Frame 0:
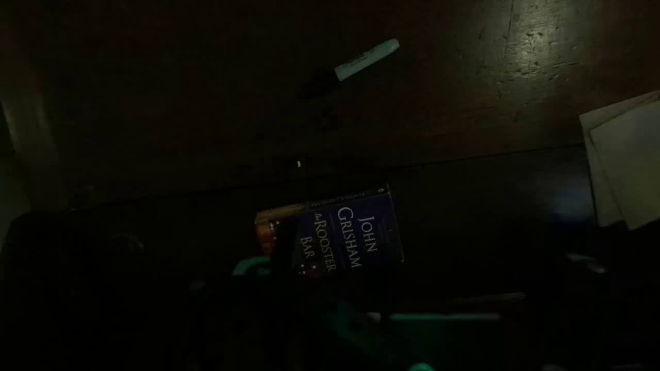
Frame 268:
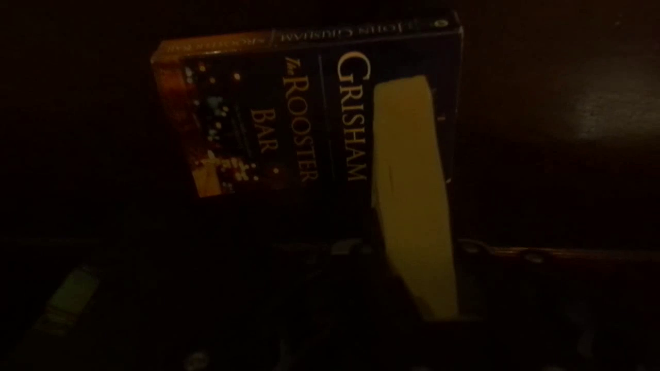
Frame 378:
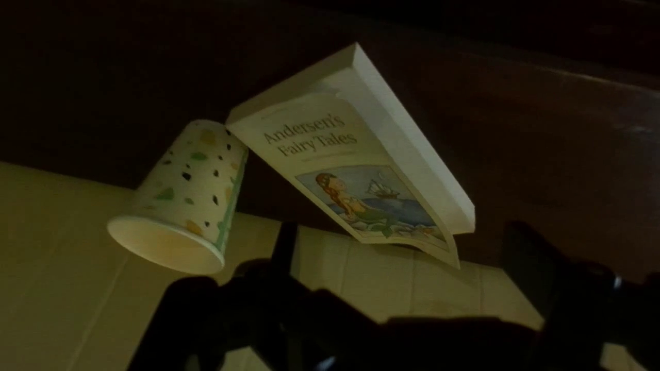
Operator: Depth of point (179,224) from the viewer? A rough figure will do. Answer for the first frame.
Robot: 0.57 m
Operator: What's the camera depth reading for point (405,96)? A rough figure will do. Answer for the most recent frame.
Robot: 0.26 m
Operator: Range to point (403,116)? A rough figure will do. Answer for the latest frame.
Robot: 0.26 m
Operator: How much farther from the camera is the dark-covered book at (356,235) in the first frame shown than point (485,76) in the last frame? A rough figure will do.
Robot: 0.29 m
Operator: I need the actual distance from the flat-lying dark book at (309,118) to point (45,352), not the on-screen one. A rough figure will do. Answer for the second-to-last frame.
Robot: 0.21 m
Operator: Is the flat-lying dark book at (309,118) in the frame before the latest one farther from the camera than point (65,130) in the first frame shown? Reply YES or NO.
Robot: NO
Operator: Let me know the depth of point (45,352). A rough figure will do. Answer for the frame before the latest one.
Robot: 0.21 m
